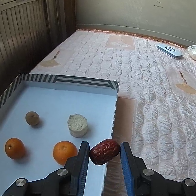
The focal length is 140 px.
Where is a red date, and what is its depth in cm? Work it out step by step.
Location: (104, 151)
Edge pixels: (91, 160), (117, 142)
Size in pixels = √((117 - 91)² + (160 - 142)²) = 32 px
Actual size ≈ 2.8 cm
Distance from the camera = focal length · actual size / size in pixels = 140 · 2.8 / 32 = 12.2 cm
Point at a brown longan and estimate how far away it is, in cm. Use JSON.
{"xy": [32, 118], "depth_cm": 21.0}
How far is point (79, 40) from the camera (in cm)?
47.9
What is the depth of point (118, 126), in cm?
23.1
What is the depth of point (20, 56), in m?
0.415
